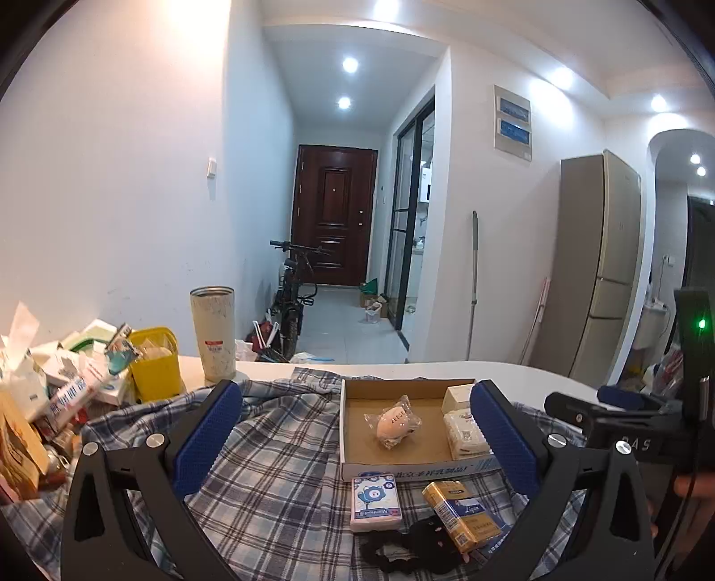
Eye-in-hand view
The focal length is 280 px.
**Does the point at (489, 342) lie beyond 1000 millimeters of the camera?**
yes

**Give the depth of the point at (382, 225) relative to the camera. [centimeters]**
Roughly 353.1 centimeters from the viewpoint.

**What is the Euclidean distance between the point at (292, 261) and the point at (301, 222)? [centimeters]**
Approximately 177.0 centimeters.

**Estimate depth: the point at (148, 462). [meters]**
Somewhere near 0.050 meters.

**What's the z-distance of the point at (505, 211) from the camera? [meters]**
1.498 meters from the camera.

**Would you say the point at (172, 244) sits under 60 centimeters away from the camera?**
no

